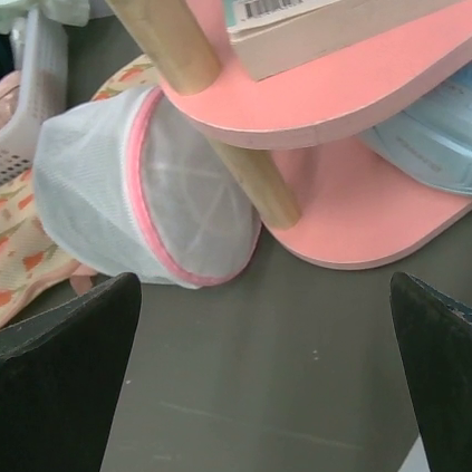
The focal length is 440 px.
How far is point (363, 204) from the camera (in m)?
0.35
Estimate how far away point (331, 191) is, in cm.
36.8
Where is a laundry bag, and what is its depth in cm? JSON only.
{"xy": [137, 196], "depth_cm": 29.2}
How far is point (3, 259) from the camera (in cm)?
42.4
